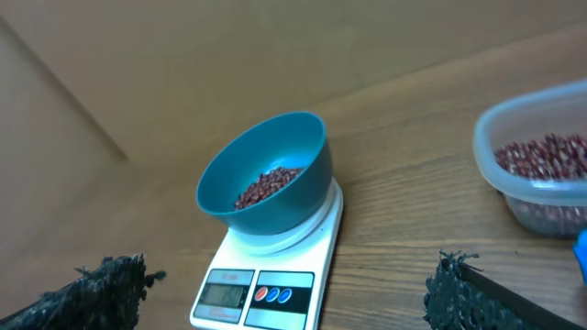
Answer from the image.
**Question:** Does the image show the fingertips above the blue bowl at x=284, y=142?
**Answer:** no

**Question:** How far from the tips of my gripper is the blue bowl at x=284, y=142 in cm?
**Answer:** 32.1

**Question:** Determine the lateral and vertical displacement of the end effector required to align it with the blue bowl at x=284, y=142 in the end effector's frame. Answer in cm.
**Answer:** left: 1.0 / down: 7.2

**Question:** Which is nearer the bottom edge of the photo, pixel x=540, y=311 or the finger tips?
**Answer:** pixel x=540, y=311

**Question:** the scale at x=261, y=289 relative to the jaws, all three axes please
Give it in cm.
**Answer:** left: 3.1 / down: 17.4 / forward: 15.3

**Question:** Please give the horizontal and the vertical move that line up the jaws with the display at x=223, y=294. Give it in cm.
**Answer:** left: 7.5 / down: 19.5

